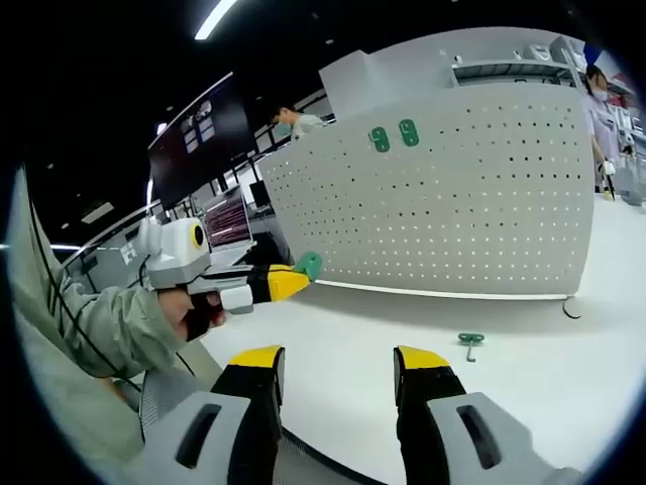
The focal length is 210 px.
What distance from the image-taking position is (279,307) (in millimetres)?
541

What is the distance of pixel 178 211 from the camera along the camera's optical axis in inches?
140.16

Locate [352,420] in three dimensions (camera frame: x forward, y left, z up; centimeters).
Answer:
(21.8, -2.2, -23.1)

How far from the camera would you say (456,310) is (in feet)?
1.113

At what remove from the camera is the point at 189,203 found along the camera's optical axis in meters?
3.459

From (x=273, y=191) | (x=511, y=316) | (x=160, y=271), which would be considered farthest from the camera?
(x=273, y=191)

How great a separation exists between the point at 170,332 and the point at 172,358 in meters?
0.034

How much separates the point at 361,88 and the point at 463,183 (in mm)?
2803

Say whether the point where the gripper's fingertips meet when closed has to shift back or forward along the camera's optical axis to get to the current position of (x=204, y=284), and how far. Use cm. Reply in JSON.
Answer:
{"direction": "forward", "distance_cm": 5.3}

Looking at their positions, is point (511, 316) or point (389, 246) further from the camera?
point (389, 246)

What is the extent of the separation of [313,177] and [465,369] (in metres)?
0.448

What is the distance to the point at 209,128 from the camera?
22.71 inches

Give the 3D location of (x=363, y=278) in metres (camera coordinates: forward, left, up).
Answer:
(0.491, -0.064, -0.069)

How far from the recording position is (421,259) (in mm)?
380

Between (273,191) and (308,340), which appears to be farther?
(273,191)

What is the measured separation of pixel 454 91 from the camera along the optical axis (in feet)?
0.682

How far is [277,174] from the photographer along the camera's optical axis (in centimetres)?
48.9

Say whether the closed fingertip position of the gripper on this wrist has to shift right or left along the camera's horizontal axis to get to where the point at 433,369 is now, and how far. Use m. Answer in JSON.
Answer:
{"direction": "right", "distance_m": 0.028}

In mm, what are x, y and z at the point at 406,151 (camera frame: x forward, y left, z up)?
(301, -111, 155)

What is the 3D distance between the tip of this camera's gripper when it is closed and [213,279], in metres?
0.170

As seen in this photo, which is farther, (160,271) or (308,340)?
(308,340)

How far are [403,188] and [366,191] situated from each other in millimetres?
71

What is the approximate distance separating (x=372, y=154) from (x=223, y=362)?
52.4 cm

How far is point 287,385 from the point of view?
30.2cm

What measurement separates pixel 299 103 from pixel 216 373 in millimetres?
4314

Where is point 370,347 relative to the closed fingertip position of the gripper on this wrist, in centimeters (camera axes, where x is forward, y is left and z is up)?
(20.9, -4.9, -11.4)

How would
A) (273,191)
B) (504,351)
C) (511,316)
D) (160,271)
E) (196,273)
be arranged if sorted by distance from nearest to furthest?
(160,271) < (196,273) < (504,351) < (511,316) < (273,191)
